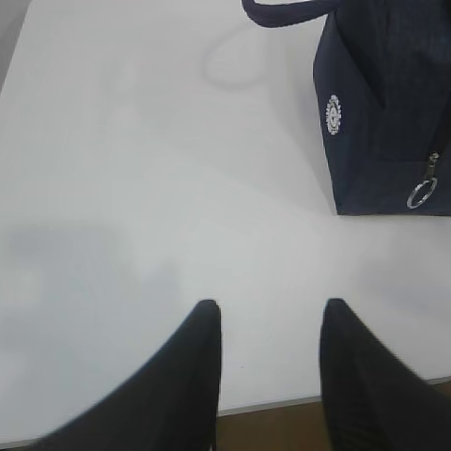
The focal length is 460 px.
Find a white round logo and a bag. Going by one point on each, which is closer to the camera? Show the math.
White round logo: pixel (334, 108), depth ~ 44.9 cm
Bag: pixel (422, 80), depth ~ 34.1 cm
Comparison: 34.1 < 44.9
Closer to the camera: bag
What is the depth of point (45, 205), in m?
0.473
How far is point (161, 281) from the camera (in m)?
0.425
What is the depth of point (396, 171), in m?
0.399
